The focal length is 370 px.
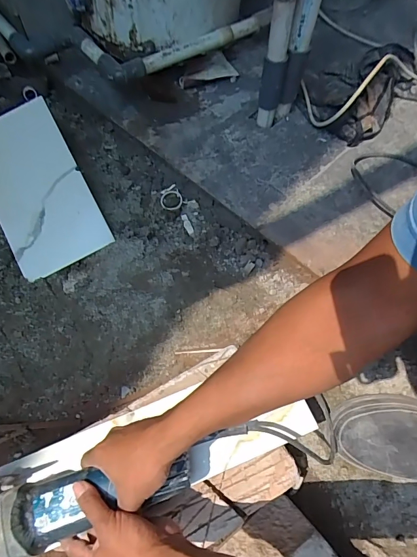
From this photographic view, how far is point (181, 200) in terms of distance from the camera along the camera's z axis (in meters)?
0.747

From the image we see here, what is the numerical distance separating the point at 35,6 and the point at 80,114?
26.0cm

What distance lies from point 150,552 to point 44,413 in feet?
1.060

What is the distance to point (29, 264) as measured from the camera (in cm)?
65.2

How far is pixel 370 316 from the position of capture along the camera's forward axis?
307mm

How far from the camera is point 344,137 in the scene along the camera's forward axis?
74.4 centimetres

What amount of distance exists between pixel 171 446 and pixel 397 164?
0.656 meters

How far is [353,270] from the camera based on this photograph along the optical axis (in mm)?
312

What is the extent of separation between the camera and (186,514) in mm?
428

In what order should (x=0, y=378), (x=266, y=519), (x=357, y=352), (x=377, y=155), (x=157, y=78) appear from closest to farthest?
(x=357, y=352) → (x=266, y=519) → (x=0, y=378) → (x=377, y=155) → (x=157, y=78)

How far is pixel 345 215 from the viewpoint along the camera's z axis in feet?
2.170

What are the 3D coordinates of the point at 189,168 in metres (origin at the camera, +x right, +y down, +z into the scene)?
(-0.036, -0.202, 0.720)

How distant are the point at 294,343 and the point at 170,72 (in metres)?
0.705

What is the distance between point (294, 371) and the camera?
1.058 ft

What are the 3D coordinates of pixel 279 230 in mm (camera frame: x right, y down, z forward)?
(120, -77, 643)

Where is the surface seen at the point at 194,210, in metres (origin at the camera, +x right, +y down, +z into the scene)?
(-0.027, -0.126, 0.730)

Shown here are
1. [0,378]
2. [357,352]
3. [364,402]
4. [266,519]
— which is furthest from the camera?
[0,378]

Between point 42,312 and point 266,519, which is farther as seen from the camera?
point 42,312

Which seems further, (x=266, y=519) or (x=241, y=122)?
(x=241, y=122)

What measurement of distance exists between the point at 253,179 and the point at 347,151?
7.70 inches

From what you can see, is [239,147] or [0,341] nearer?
[0,341]

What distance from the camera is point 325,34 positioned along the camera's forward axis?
3.053 feet

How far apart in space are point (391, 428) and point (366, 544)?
0.162 m
